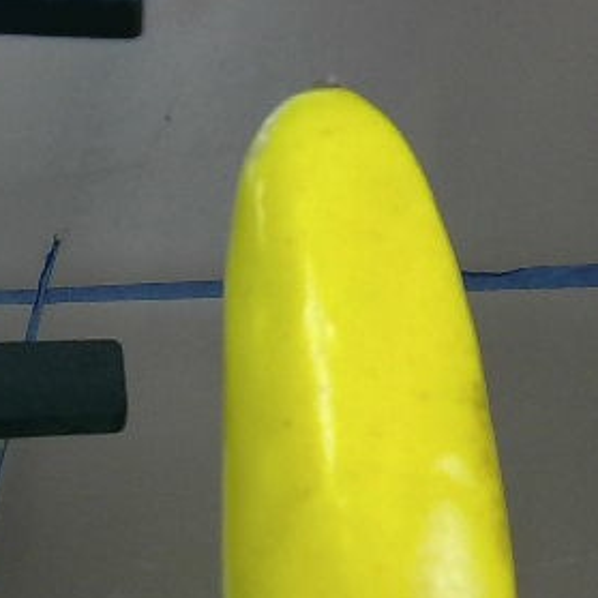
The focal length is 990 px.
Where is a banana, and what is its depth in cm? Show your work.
Position in the image: (367, 549)
Edges: (225, 482), (497, 464)
Span in pixels = √((497 − 225)² + (482 − 464)²) = 273 px
Physical span ≈ 3.4 cm
Distance from the camera = focal length × physical span ÷ span in pixels = 990 × 3.4 ÷ 273 = 12.3 cm
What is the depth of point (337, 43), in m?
0.528
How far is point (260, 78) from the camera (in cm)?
55.5
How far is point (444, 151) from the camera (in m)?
0.466
